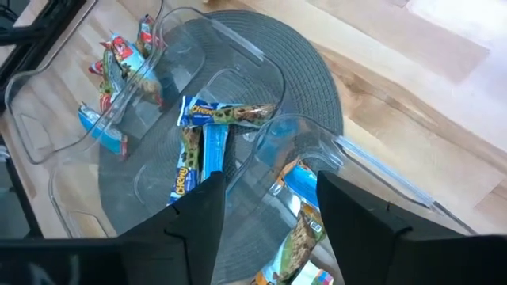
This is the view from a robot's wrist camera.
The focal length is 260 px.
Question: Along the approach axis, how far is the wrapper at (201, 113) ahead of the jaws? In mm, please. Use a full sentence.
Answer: The forward distance from the fingertips along the tool axis to the wrapper at (201, 113) is 200 millimeters.

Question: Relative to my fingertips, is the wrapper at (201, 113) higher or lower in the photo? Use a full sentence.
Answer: In the photo, the wrapper at (201, 113) appears higher than the fingertips.

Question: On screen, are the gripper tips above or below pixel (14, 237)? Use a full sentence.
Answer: The gripper tips appear above pixel (14, 237) in the shot.

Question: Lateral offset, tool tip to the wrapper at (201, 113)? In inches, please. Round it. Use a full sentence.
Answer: To be in line with the wrapper at (201, 113), the fingertips should slide 3 inches left.

